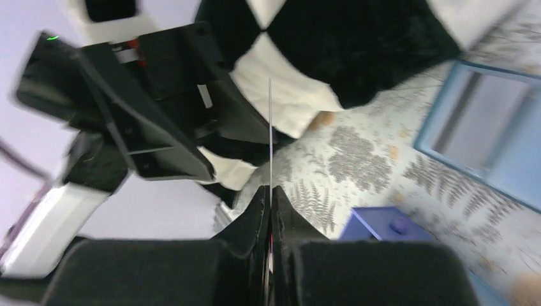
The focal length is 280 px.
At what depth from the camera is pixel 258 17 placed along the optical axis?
322 millimetres

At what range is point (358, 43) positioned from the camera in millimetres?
272

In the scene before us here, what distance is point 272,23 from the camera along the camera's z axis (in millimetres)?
310

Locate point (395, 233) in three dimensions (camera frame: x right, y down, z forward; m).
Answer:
(0.130, 0.082, 0.292)

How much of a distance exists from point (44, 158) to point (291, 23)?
2.251 ft

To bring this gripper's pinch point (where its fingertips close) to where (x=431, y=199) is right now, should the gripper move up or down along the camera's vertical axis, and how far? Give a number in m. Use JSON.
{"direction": "down", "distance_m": 0.031}

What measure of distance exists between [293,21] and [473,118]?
0.21m

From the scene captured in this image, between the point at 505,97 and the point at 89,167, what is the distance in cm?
41.3

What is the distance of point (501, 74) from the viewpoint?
0.25 metres

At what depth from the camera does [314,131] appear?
49.7cm

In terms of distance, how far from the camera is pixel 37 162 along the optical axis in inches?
25.51

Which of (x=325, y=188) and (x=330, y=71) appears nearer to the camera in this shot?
(x=330, y=71)

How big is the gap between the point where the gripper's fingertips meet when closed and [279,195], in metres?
0.03

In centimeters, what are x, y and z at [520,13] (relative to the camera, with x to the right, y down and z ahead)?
(22.5, -13.0, 24.9)

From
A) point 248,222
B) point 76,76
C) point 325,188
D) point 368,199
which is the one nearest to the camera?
point 248,222

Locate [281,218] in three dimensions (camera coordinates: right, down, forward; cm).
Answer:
(0.3, 2.1, 9.4)

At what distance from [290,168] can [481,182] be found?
1.102 ft

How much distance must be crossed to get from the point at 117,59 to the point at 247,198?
0.57 m

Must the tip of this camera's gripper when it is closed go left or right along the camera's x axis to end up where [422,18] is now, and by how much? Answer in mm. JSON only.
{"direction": "right", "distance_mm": 133}

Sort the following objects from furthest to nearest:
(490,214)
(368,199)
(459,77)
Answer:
(368,199) > (459,77) > (490,214)

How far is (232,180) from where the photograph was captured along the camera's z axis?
0.64 m

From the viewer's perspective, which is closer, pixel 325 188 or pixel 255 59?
pixel 255 59

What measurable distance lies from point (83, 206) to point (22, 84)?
158 mm

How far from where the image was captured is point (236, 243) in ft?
0.24

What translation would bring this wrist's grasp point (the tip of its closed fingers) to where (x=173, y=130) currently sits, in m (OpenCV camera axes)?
(-0.064, -0.035, 0.031)

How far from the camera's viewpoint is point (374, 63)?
11.00 inches

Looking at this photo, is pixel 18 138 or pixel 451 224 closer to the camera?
pixel 451 224
